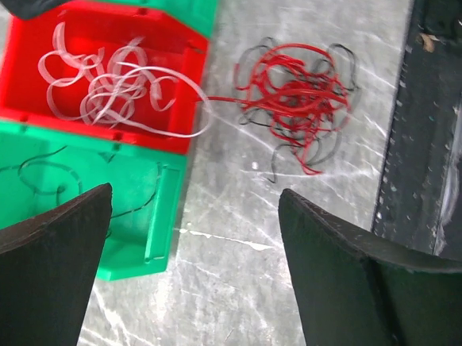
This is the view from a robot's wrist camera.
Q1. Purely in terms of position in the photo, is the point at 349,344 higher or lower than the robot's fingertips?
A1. Lower.

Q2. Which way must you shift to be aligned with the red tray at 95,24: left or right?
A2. left

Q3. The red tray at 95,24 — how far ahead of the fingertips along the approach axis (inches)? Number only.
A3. 8.4

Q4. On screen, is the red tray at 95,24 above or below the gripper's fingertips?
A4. Above.

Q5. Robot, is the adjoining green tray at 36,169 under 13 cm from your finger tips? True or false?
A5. False.

